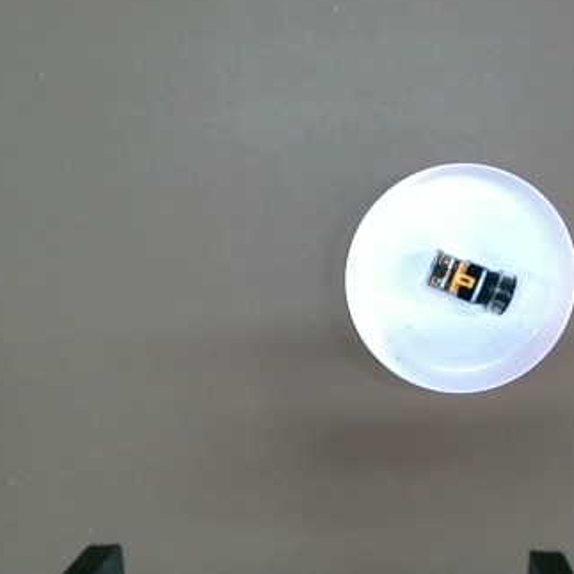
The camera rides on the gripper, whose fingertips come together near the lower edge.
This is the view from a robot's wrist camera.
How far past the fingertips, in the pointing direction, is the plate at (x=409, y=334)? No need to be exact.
409 mm
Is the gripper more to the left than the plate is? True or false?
True
